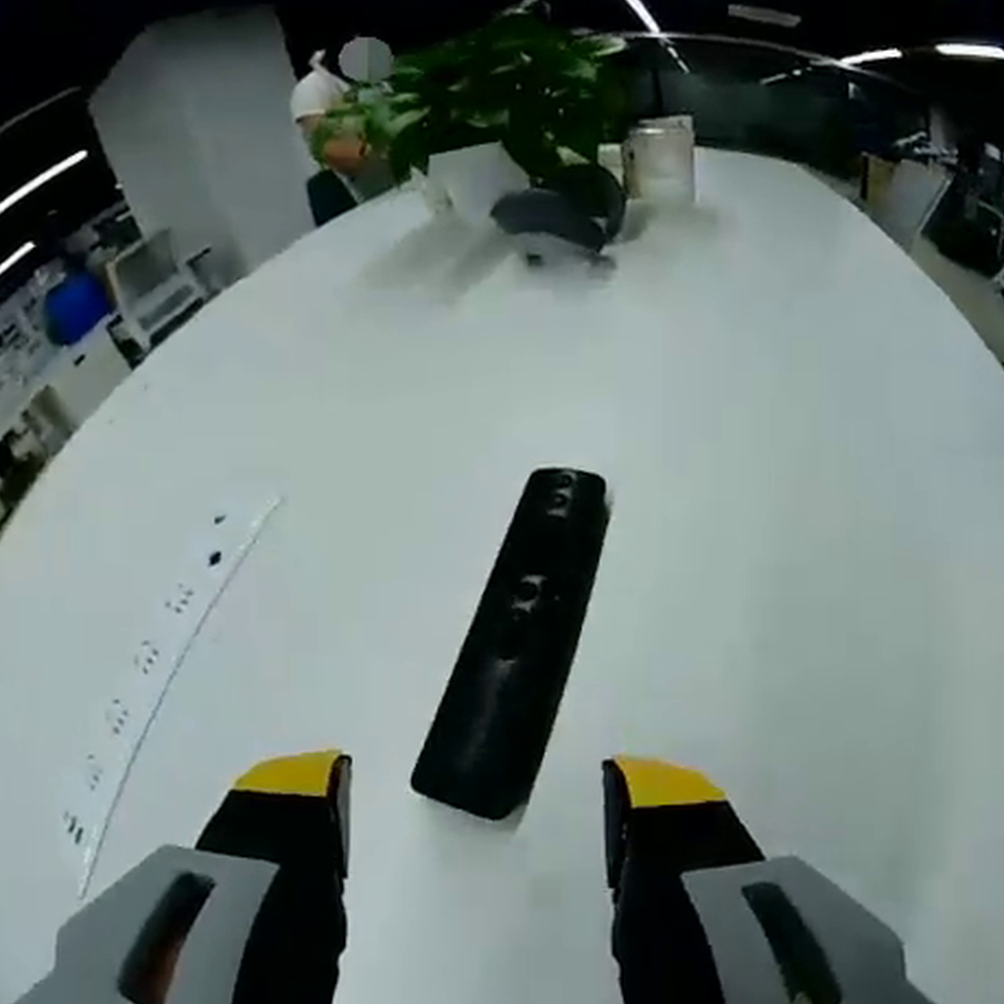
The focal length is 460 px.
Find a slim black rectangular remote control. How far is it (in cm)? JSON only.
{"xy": [517, 641], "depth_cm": 17.2}
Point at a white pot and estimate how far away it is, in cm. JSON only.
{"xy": [473, 180], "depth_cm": 41.7}
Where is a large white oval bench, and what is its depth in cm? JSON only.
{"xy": [810, 534], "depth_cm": 17.9}
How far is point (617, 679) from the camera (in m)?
0.166
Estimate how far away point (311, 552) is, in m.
0.241
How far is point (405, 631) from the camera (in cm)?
19.9
